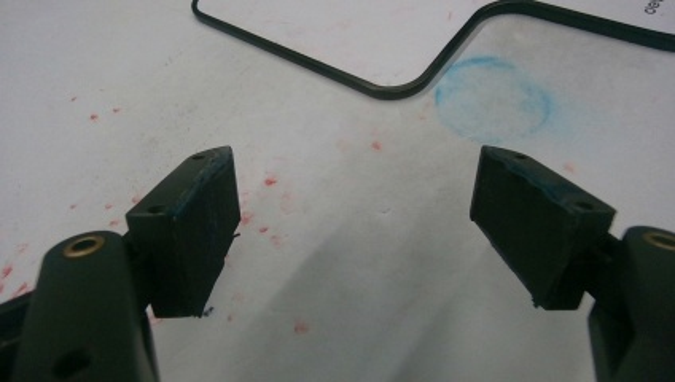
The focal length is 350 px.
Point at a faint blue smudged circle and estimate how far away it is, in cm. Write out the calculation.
Location: (492, 107)
Edge pixels: (446, 71), (531, 132)
Size in pixels = √((531 − 446)² + (132 − 71)²) = 105 px
True size ≈ 4.6 cm
Distance = focal length × true size ÷ size in pixels = 350 × 4.6 ÷ 105 = 15.3 cm
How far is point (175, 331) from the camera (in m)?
0.116
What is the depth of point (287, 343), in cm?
10.9
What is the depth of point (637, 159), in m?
0.122
